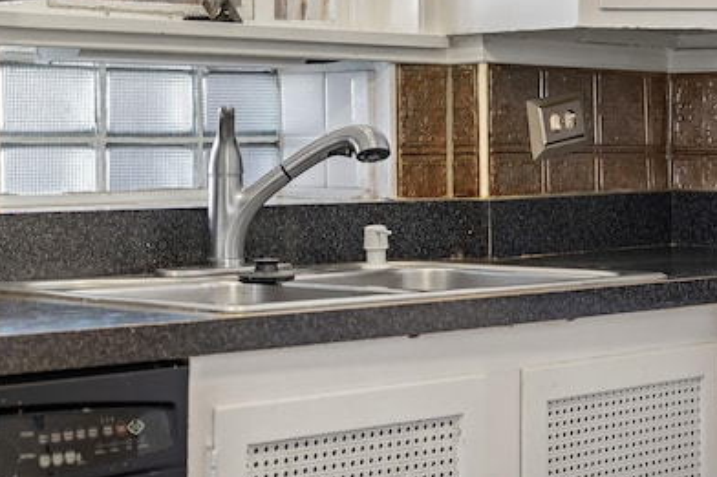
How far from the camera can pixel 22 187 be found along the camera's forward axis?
298 cm

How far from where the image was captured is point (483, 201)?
11.3ft

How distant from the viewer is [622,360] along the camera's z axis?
2850 millimetres

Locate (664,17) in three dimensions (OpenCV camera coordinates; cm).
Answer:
(59, -42, 329)

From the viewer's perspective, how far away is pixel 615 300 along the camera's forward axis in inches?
111

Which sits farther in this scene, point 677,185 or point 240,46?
point 677,185

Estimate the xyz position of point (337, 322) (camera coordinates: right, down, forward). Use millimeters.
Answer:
(-30, 118, 2414)

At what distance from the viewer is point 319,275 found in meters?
3.00

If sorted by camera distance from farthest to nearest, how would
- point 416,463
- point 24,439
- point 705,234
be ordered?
point 705,234
point 416,463
point 24,439

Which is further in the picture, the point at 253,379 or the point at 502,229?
the point at 502,229

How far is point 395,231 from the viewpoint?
10.9 feet

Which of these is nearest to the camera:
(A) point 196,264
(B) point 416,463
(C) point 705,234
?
(B) point 416,463

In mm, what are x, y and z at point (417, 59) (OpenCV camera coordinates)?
(117, -353, 3379)

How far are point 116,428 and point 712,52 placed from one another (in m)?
2.11

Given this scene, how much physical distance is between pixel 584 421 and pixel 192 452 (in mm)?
802

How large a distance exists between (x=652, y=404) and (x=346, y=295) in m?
0.58

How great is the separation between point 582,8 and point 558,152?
412 mm

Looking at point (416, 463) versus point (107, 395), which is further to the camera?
point (416, 463)

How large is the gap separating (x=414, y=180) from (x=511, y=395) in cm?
82

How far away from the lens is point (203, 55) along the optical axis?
3071 millimetres

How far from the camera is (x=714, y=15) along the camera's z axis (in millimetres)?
3333

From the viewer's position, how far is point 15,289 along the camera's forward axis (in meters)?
2.63

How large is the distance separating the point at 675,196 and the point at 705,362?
0.98 m
